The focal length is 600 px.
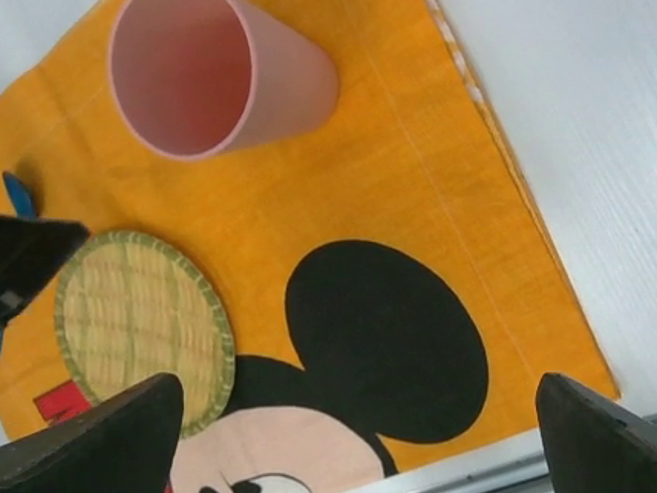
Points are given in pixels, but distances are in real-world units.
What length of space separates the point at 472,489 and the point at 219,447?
216 millimetres

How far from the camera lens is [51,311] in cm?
55.9

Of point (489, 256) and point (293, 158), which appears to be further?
point (293, 158)

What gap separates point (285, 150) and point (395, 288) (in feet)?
0.40

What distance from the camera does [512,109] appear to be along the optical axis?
36.1 centimetres

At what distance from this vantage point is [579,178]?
1.150ft

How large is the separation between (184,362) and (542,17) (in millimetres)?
364

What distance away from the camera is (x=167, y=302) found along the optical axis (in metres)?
0.49

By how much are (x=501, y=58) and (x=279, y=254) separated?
7.93 inches

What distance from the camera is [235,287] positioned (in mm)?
467

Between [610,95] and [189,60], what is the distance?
24.0 cm

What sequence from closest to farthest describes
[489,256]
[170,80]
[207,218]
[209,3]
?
[209,3] < [170,80] < [489,256] < [207,218]

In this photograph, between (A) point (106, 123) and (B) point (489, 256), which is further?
(A) point (106, 123)

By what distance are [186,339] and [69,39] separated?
25.0 centimetres

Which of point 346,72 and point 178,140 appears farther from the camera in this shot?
point 346,72

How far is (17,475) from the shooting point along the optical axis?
0.08 metres

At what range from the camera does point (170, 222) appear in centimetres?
48.1

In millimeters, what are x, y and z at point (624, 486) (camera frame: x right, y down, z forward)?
(49, 40, 93)

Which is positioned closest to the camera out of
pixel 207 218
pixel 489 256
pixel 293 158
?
pixel 489 256

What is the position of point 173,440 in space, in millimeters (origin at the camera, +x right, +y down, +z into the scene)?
(-37, 46, 142)

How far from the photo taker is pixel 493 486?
0.41m

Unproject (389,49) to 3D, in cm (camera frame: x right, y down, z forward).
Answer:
(3.9, -12.3, 38.4)

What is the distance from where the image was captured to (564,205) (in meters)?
0.36
